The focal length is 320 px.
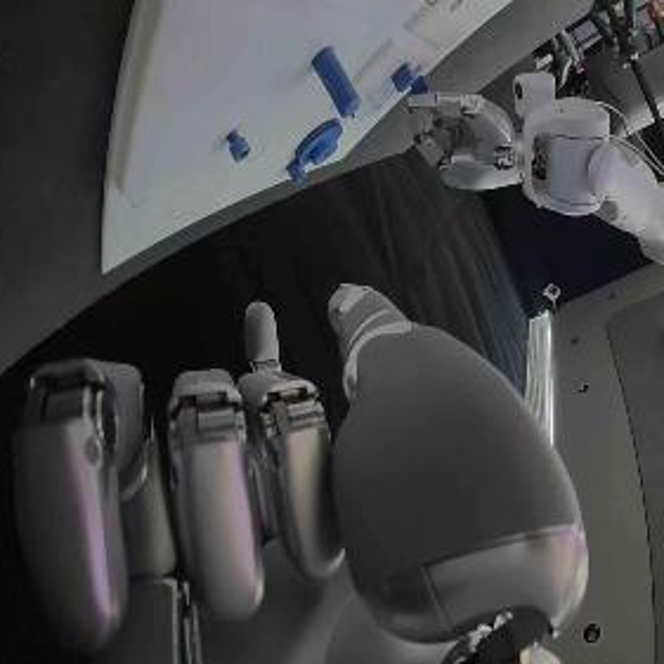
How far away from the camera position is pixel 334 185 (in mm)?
931

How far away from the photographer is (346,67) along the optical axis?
0.225 m

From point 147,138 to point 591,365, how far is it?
135.60 inches

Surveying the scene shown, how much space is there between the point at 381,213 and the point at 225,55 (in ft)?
3.607

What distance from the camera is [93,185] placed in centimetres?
15.5

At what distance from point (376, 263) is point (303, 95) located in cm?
86.3

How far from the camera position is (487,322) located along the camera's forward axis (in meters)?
2.176

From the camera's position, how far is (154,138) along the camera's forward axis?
0.138 metres

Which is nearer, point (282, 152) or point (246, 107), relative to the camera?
point (246, 107)

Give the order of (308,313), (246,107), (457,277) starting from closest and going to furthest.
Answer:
(246,107) → (308,313) → (457,277)

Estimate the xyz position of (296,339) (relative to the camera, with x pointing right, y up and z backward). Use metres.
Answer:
(-0.078, -0.012, -0.699)

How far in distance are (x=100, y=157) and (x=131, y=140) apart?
0.126 ft

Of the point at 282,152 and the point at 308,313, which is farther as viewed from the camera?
the point at 308,313

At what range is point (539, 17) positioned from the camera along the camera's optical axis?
14.44 inches

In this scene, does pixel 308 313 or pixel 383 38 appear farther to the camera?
pixel 308 313

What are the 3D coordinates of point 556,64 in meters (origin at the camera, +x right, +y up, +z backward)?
(1.148, 1.134, -1.175)

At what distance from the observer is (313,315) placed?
2.494 feet

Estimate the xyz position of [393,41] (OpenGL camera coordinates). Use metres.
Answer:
(0.051, 0.205, -0.232)

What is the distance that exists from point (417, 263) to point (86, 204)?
1299 mm

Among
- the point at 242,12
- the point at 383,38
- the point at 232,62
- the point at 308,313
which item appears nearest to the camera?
the point at 242,12

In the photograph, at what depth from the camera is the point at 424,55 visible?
286mm

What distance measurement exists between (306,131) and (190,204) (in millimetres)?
125

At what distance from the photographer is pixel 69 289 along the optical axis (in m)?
0.213
